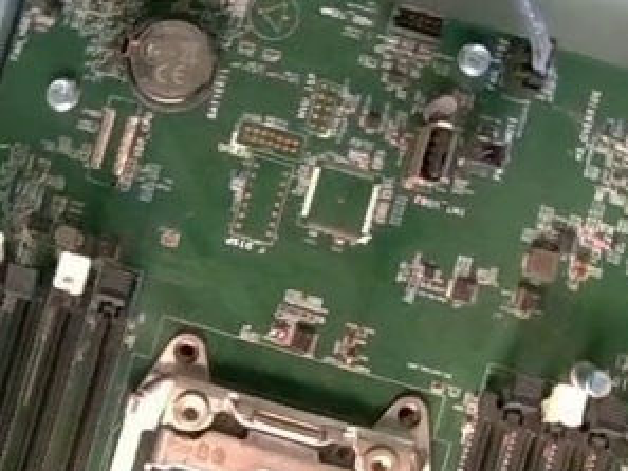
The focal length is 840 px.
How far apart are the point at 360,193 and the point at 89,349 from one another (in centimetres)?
7.6

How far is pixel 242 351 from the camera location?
0.203 metres

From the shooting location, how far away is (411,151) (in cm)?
20.7

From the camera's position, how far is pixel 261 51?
205mm

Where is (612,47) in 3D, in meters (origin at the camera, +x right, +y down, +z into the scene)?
(0.077, -0.049, 0.228)

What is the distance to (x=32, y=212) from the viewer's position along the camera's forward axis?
0.652 feet

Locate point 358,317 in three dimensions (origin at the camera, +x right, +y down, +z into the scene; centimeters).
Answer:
(1.0, 2.0, 20.6)

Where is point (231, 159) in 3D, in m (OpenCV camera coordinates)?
(-0.020, -0.019, 0.204)

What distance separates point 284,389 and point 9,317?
69 millimetres

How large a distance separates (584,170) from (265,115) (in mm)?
79

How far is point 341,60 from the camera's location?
0.207 meters

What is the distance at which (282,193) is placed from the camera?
205 millimetres

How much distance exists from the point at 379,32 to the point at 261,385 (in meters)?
0.091

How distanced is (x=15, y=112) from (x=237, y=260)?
6.6 centimetres

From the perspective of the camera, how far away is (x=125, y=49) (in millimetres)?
194

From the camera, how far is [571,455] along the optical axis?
205 mm

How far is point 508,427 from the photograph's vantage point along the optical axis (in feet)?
0.656

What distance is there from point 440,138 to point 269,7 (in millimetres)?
53
